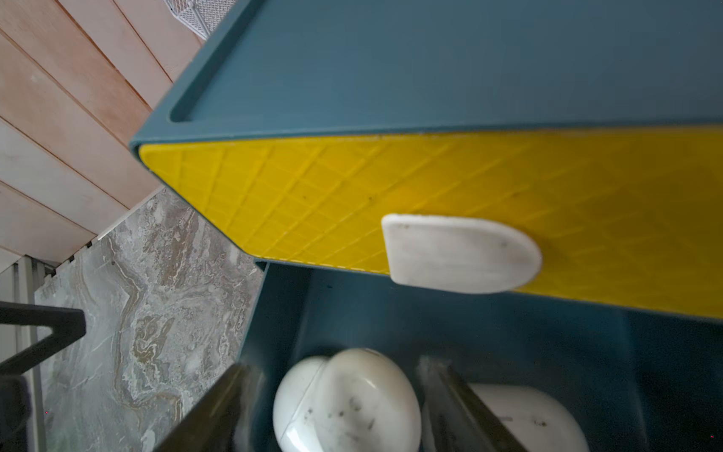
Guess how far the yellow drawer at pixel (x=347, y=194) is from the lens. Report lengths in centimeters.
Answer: 7.5 cm
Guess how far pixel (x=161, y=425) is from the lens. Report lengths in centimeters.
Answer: 25.2 cm
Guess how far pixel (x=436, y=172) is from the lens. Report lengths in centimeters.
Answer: 6.4 cm
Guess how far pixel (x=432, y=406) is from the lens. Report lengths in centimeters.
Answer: 9.6 cm
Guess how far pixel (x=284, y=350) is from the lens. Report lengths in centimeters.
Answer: 18.2 cm
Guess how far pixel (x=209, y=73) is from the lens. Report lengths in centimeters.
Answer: 9.1 cm
